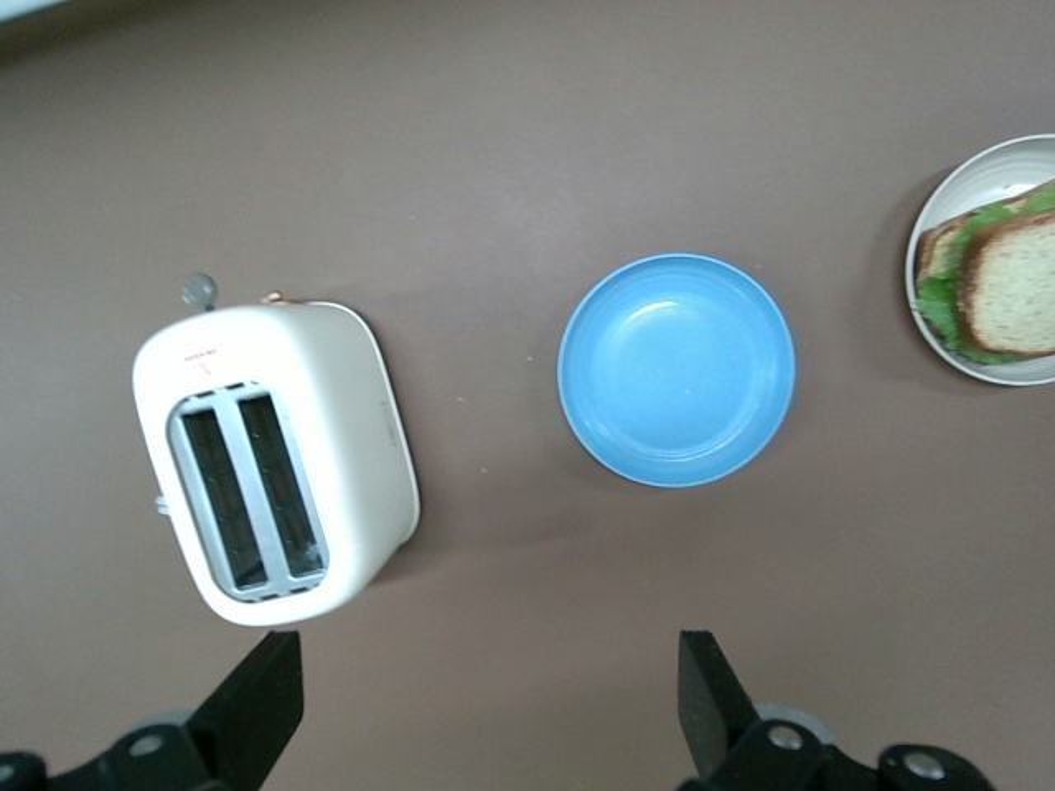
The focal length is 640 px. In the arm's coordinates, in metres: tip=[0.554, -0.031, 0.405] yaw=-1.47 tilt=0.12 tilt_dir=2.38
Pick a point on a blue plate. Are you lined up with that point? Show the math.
Blue plate: pixel (676, 366)
Spot straight below the gripper: (561, 400)
Gap right in the picture ≈ 0.100 m
Gap up in the picture ≈ 0.025 m
Picture right, in the arm's axes = (cos(yaw), sin(yaw)) = (cos(-1.47), sin(-1.47)) = (0.101, -0.995)
Picture up, in the arm's axes = (-sin(yaw), cos(yaw)) = (0.995, 0.101)
Move = gap right × picture right + gap up × picture up = 0.100 × (0.101, -0.995) + 0.025 × (0.995, 0.101) = (0.035, -0.097) m
Goal = tip + move = (0.554, -0.031) + (0.035, -0.097) = (0.589, -0.128) m
Distance to move = √(0.035² + (-0.097)²) = 0.103 m
Lined up (within 0.02 m)? 0.103 ≥ 0.02, so no
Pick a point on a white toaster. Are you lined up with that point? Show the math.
White toaster: pixel (266, 402)
Spot straight below the gripper: (561, 400)
Gap right in the picture ≈ -0.201 m
Gap up in the picture ≈ 0.017 m
Picture right, in the arm's axes = (cos(yaw), sin(yaw)) = (cos(-1.47), sin(-1.47)) = (0.101, -0.995)
Picture up, in the arm's axes = (-sin(yaw), cos(yaw)) = (0.995, 0.101)
Move = gap right × picture right + gap up × picture up = -0.201 × (0.101, -0.995) + 0.017 × (0.995, 0.101) = (-0.003, 0.202) m
Goal = tip + move = (0.554, -0.031) + (-0.003, 0.202) = (0.551, 0.171) m
Distance to move = √((-0.003)² + 0.202²) = 0.202 m
Lined up (within 0.02 m)? 0.202 ≥ 0.02, so no
